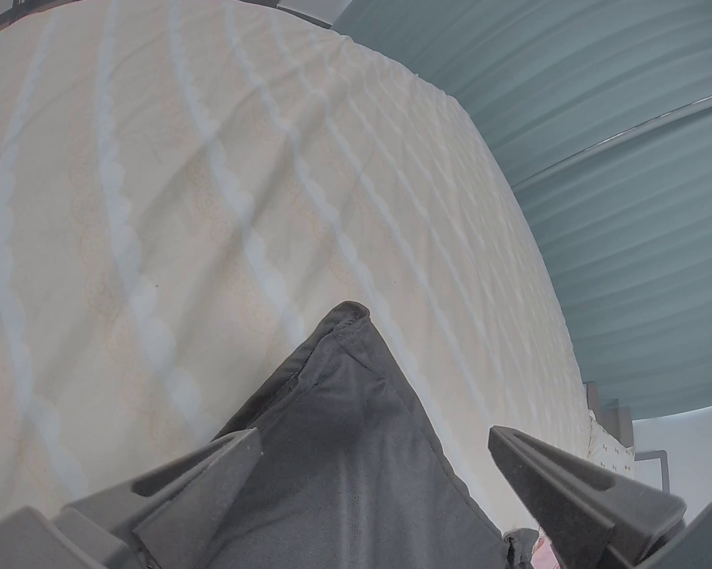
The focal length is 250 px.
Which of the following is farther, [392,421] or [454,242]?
[454,242]

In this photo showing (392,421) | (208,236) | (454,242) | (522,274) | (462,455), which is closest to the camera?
(208,236)

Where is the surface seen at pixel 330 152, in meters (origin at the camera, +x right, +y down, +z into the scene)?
(-0.027, -0.133, 0.239)

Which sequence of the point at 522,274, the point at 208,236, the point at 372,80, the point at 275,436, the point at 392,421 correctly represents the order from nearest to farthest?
the point at 275,436 → the point at 208,236 → the point at 392,421 → the point at 372,80 → the point at 522,274

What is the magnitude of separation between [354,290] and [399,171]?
201mm

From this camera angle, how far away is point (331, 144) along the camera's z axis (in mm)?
246

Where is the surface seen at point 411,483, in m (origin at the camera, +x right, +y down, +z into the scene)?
(0.043, 0.158, 0.159)

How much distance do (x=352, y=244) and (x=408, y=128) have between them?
12.31 inches

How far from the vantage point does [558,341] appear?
666 mm

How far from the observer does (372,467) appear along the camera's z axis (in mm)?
146

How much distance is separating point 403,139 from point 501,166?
1.074 metres

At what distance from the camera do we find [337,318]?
17.8 centimetres

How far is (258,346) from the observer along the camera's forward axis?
13.9 cm

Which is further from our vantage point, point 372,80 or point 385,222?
point 372,80

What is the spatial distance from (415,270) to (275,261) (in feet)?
0.488

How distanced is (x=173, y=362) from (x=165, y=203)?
0.094 metres

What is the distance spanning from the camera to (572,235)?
3.246 ft

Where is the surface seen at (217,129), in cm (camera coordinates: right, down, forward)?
(-10.8, -12.3, 16.7)

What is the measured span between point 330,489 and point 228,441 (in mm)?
94

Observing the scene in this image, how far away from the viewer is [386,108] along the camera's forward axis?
1.218 feet

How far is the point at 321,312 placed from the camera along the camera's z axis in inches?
6.84

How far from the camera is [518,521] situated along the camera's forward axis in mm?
238

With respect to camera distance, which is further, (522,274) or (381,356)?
(522,274)
